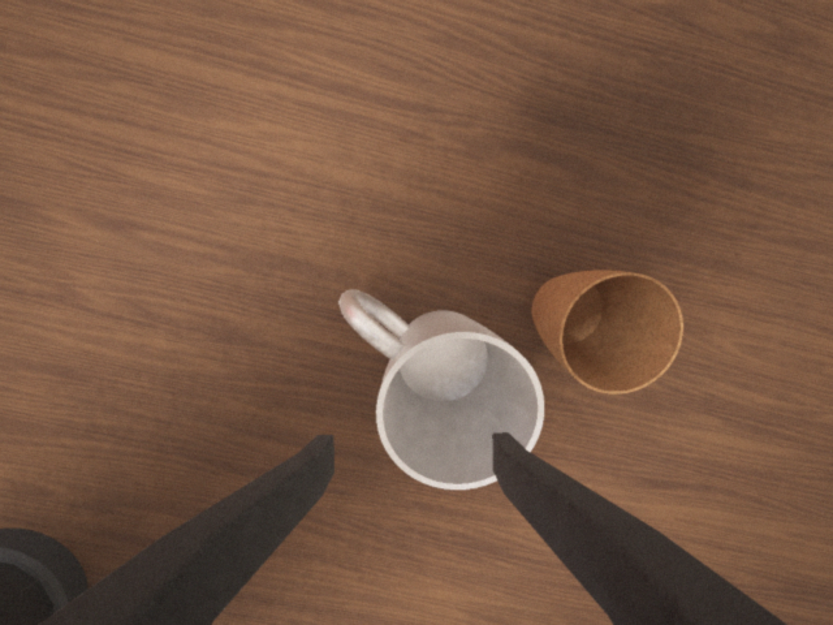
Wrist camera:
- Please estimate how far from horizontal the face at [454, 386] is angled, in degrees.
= 0
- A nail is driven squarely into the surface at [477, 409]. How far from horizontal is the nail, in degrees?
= 6
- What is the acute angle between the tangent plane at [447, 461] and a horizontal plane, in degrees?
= 87
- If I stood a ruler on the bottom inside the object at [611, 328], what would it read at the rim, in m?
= 0.064
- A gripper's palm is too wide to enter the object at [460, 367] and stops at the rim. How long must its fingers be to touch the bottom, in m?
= 0.079
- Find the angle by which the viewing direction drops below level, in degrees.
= 79
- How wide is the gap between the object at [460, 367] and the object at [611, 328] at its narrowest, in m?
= 0.019
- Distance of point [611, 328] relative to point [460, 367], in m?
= 0.095
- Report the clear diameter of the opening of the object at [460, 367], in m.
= 0.069
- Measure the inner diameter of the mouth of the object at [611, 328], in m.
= 0.057
